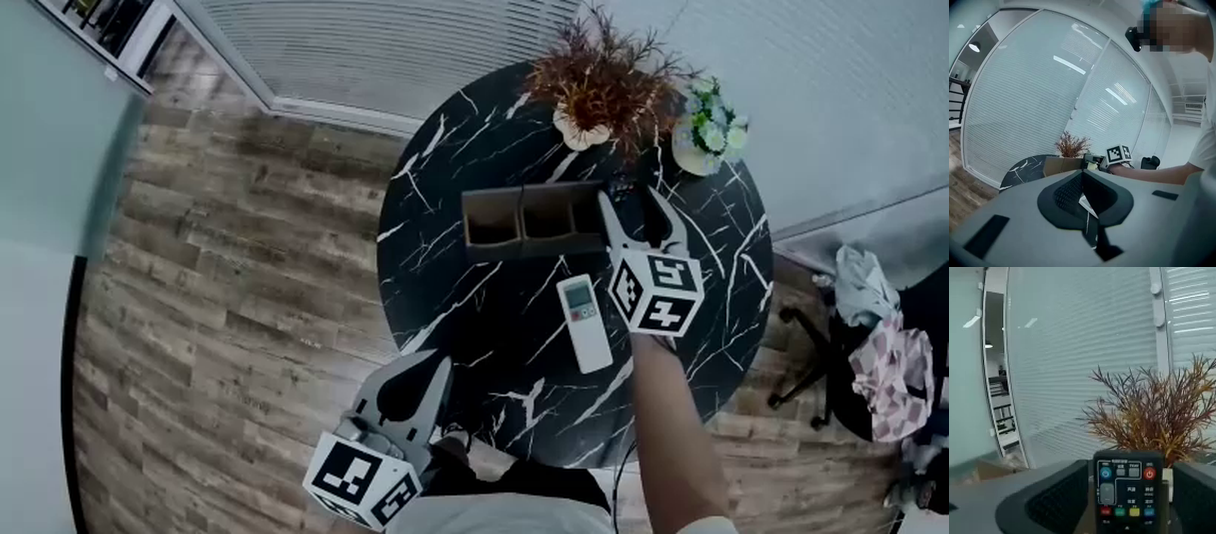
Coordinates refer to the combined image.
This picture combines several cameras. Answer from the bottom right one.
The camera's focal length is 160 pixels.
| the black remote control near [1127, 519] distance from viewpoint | 4.1 inches |
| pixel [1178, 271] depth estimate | 12.1 inches |
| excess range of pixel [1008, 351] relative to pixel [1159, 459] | 41.1 inches |
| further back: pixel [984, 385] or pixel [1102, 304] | Pixel [984, 385] |
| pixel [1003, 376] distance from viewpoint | 85.9 inches |
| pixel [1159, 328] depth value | 14.9 inches |
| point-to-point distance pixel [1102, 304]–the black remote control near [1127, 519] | 23.4 inches |
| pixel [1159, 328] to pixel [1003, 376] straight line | 87.3 inches |
